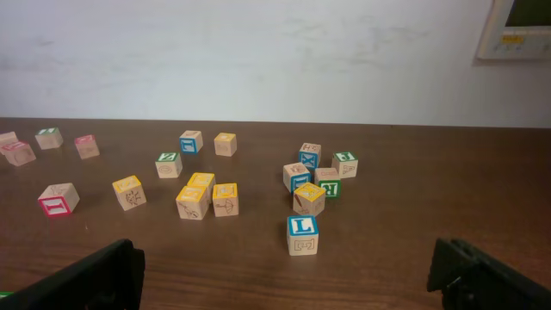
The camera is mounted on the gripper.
- Depth reading at the spot at pixel (292, 217)?
- Estimated at 12.4 inches.
- Depth of the spot at pixel (517, 57) from the viewer?
- Looks like 20.6 inches.
- At what distance from the camera does the spot at pixel (275, 192) appear?
- Its depth is about 16.1 inches.
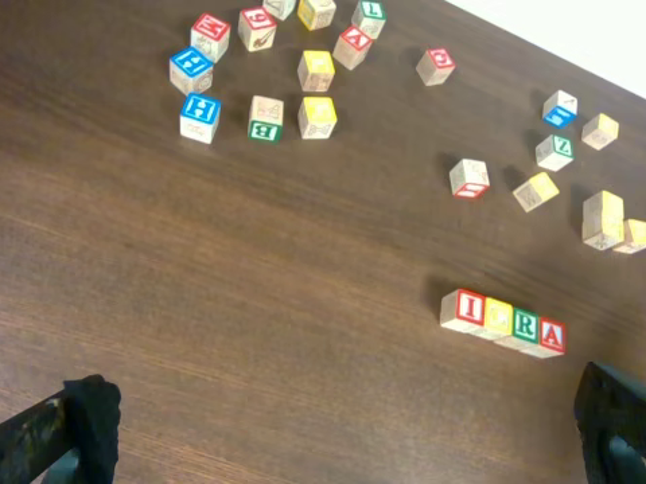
- Depth reading at the spot at pixel (269, 269)?
- Estimated at 15.6 inches.
- Depth of the spot at pixel (26, 144) from the viewer?
- Looks like 14.9 inches.
- At what distance from the camera does the spot at pixel (81, 59) appear?
- Its depth is about 16.8 inches.
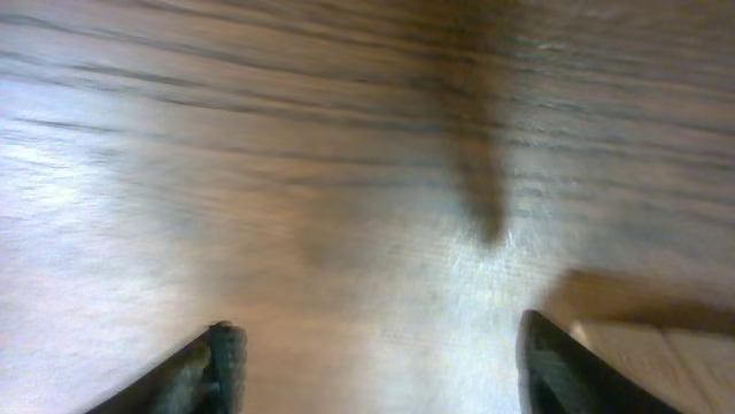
- Depth reading at the spot at pixel (275, 197)?
- Estimated at 3.7 inches.
- Depth of the spot at pixel (435, 76) from the viewer?
- Looks like 2.9 inches.
- At what distance from the camera does the spot at pixel (56, 82) appear?
- Its depth is about 2.9 inches.
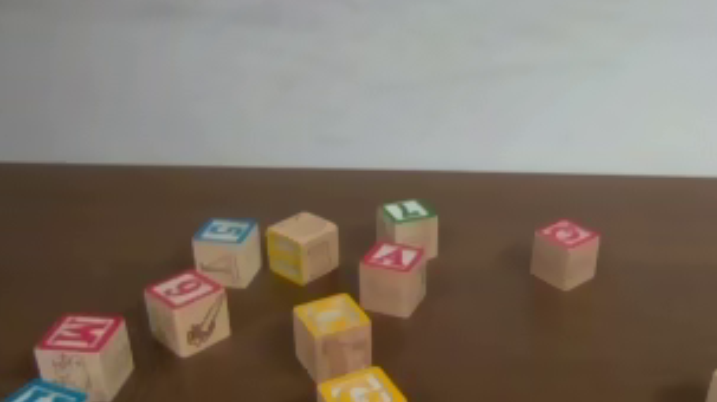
- Depth reading at the spot at pixel (547, 159)?
- Estimated at 24.5 inches.
- Depth of the spot at pixel (509, 327) from the viewer?
- Looks like 16.8 inches.
- At what distance from the camera does the spot at pixel (422, 261) appear?
- Its depth is about 17.4 inches.
